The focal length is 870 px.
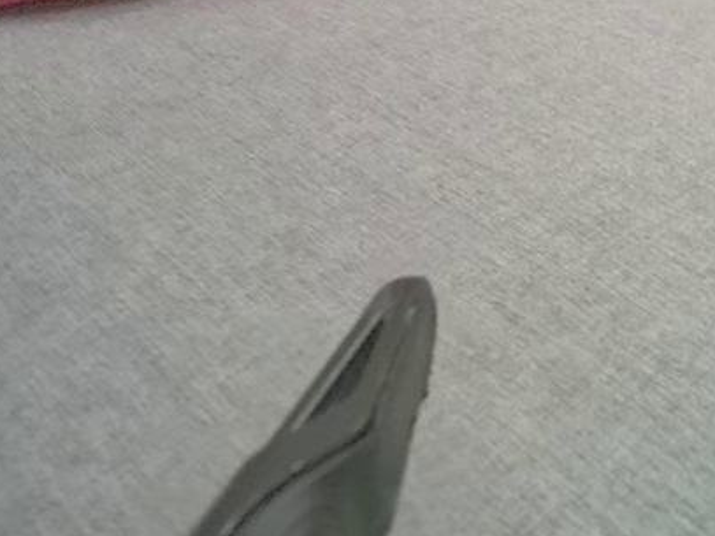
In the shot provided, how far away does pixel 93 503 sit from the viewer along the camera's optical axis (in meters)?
0.14

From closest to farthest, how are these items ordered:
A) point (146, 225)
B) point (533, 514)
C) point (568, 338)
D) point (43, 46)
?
point (533, 514), point (568, 338), point (146, 225), point (43, 46)

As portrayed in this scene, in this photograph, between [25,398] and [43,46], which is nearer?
[25,398]

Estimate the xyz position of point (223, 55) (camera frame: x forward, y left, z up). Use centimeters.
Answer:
(25.1, 3.5, 5.8)

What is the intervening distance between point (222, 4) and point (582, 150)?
0.429 ft

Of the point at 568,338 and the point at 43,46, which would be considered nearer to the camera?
the point at 568,338

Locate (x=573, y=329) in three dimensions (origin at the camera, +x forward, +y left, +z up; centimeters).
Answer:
(15.6, -3.9, -1.2)

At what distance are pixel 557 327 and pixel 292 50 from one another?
130 millimetres

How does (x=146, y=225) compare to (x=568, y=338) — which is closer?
(x=568, y=338)

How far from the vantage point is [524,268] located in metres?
0.17

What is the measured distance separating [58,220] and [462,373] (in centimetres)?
9.6

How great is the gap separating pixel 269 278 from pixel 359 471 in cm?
9.3

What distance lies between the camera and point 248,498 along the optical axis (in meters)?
0.08

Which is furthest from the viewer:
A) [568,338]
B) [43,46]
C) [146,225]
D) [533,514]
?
[43,46]

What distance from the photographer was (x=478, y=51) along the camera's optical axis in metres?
0.24

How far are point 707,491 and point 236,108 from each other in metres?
0.15

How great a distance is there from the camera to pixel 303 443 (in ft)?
0.29

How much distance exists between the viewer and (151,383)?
0.16m

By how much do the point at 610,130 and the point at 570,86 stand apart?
0.97 inches

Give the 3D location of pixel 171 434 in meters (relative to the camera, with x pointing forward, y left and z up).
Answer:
(0.152, 0.028, -0.027)

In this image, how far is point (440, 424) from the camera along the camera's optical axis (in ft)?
0.47

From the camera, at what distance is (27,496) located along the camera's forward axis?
149 mm

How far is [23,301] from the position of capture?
18.2cm
